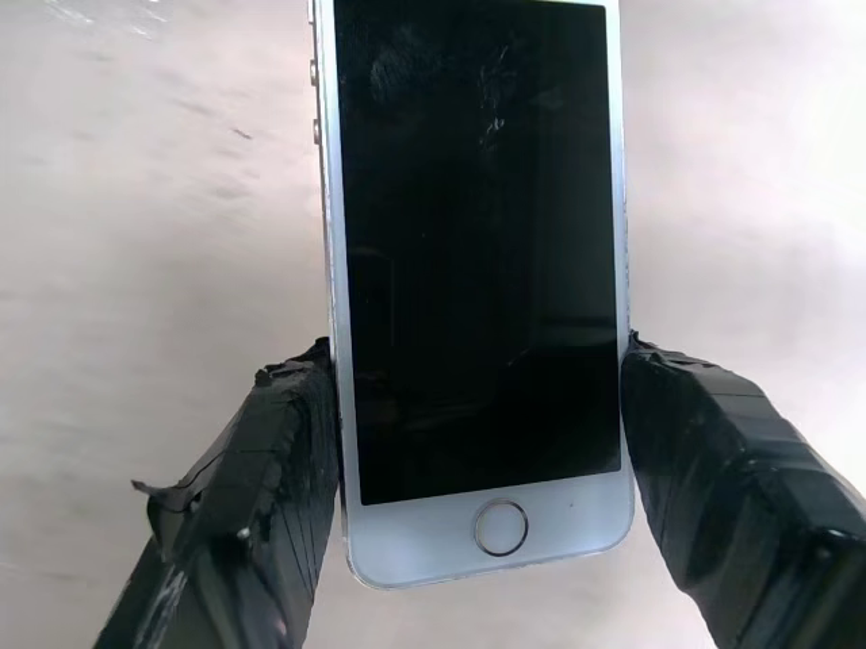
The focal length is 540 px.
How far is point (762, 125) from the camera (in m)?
0.167
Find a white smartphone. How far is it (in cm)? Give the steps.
Pixel: (470, 121)
Endpoints: (332, 295), (627, 282)
Apparent size = √((627 - 332)² + (295 - 282)²) = 295 px
Real size ≈ 5.2 cm
Distance from the camera = focal length · real size / apparent size = 540 · 5.2 / 295 = 9.5 cm
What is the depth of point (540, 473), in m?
0.095
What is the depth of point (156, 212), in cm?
12.3
